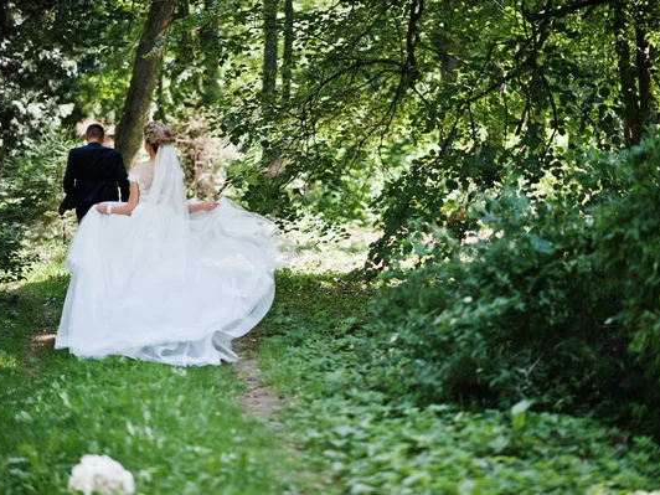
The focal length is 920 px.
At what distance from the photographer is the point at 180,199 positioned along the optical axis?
9743 millimetres

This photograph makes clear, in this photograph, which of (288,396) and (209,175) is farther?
(209,175)

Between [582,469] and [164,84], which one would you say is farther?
[164,84]

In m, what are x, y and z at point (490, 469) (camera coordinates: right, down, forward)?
(0.89, 1.23, 5.13)

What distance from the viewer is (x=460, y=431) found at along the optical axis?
5708 millimetres

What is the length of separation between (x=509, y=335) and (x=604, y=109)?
4184 millimetres

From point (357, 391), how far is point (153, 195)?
388 cm

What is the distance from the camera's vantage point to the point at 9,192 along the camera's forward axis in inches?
720

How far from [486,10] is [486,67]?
5.42 ft

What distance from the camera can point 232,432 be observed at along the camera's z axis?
19.2 ft

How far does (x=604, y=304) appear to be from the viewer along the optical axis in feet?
22.2

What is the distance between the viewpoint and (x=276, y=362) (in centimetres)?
817

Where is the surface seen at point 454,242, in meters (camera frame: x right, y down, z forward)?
(0.90, -0.04, 6.69)

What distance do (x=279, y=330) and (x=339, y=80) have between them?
4007 mm

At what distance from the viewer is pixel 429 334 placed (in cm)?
646

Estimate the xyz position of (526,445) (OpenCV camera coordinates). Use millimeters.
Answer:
(1174, 1186, 5522)

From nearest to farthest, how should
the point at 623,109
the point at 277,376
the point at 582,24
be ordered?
the point at 277,376, the point at 623,109, the point at 582,24

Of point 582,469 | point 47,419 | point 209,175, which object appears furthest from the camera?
point 209,175

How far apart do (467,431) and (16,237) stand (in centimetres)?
842

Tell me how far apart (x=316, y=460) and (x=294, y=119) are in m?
7.65

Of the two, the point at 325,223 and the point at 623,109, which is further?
the point at 325,223

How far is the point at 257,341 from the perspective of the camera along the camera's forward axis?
31.3ft

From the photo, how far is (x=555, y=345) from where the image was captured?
6669mm
